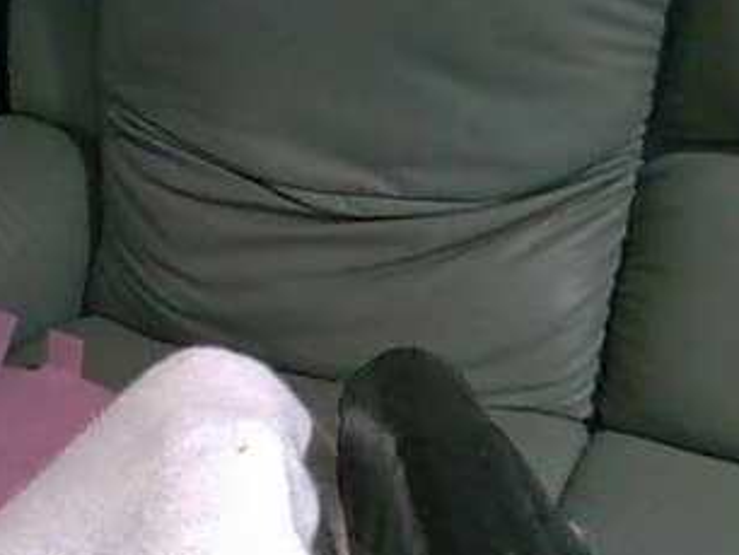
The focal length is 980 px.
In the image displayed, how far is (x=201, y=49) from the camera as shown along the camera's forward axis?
0.82 meters

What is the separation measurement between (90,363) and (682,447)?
18.68 inches

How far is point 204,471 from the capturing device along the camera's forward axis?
0.08 metres

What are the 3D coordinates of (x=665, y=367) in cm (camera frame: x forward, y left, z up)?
(78.1, -22.1, -7.1)

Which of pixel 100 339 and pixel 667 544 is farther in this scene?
pixel 100 339

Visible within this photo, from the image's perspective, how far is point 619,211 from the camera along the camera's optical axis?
0.81 m

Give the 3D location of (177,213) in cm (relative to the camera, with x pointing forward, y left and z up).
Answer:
(85.3, 16.8, 5.6)

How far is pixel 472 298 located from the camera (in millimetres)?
817

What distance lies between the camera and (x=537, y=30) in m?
0.75

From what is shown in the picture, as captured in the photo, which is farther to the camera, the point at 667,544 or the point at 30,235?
the point at 30,235

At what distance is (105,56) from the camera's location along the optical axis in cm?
89.5

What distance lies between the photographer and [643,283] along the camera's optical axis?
31.43 inches

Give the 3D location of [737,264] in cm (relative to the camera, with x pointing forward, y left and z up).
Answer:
(75.6, -26.1, 0.7)

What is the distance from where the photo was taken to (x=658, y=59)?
78.3 centimetres

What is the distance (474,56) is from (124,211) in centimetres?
33.5

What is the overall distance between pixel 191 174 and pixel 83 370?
0.632ft

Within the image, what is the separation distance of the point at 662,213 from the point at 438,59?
20.7 cm

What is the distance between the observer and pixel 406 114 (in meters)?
0.79

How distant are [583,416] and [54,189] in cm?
51.9

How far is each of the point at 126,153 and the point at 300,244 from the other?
187 mm
